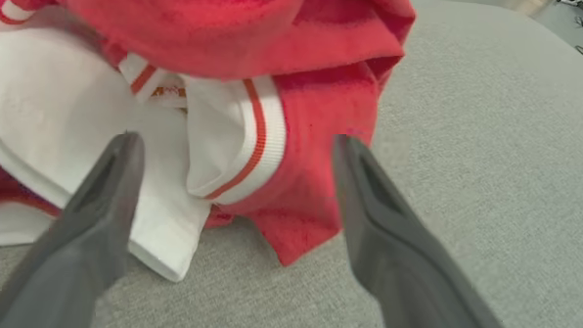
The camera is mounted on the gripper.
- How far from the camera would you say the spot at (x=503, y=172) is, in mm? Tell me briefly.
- Seen from the camera, the spot at (x=503, y=172) lies at a depth of 374mm.
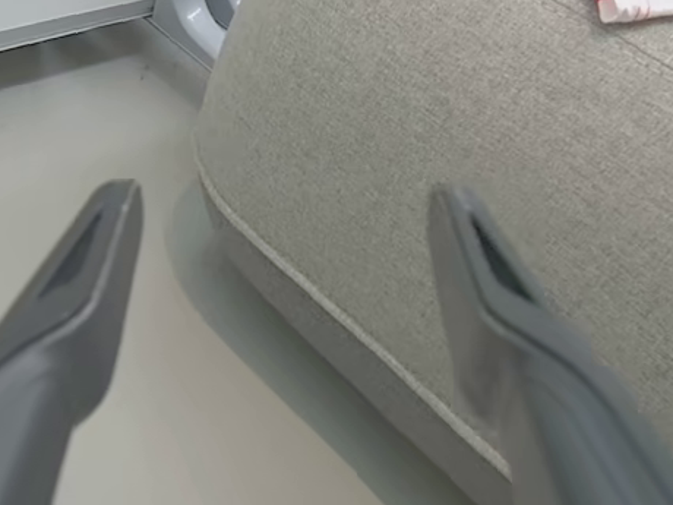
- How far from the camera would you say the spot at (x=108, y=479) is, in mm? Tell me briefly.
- Seen from the camera, the spot at (x=108, y=479) lies at a depth of 432mm.
